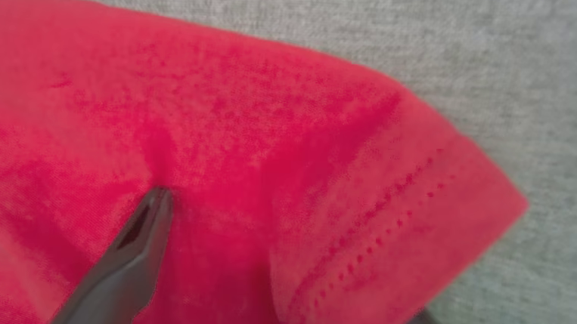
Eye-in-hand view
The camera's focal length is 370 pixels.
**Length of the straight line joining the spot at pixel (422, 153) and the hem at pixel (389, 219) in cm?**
roughly 1.5 centimeters

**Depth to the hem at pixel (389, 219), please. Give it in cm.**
roughly 8.3 centimeters

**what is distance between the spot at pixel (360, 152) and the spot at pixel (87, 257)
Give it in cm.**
roughly 9.3 centimeters

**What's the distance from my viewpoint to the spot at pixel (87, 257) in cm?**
roughly 11.4 centimeters

